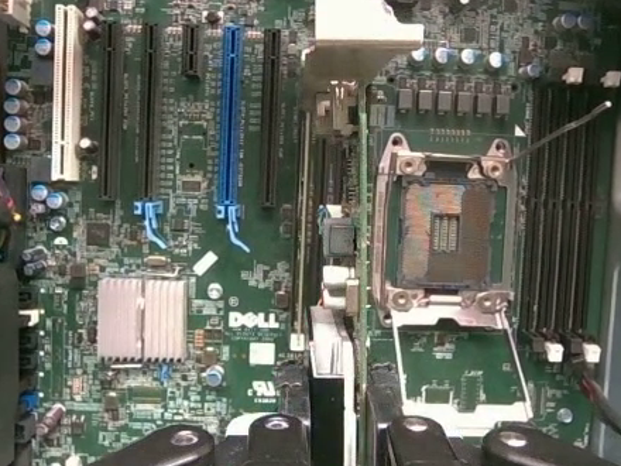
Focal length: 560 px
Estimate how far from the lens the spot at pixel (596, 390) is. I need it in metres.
0.277 metres
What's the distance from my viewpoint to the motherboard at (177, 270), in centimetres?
28.9 centimetres
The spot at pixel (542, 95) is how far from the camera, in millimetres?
295 millimetres
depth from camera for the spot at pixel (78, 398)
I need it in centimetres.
29.2 centimetres
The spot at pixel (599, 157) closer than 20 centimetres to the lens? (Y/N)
N
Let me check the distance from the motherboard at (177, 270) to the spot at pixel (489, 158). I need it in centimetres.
17.4 centimetres
